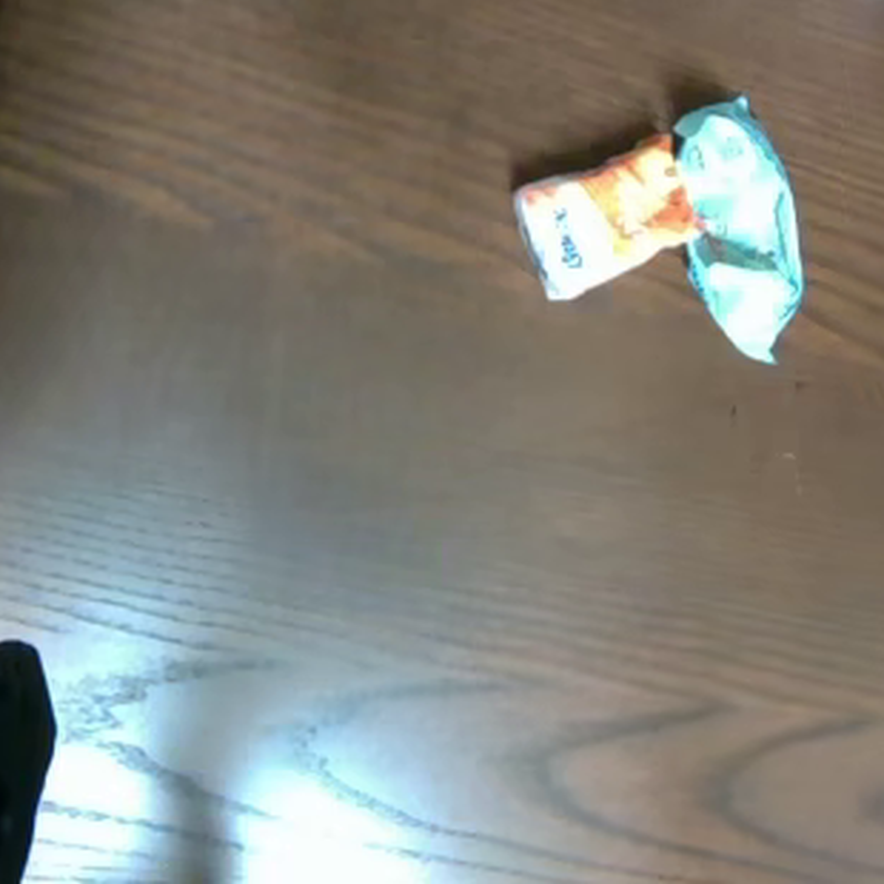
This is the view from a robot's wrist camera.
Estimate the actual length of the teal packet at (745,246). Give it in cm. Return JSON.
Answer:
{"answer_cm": 11.9}
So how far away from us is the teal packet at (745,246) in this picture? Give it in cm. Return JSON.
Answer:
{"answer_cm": 41.1}
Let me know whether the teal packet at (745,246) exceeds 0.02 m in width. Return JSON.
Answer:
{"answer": true}
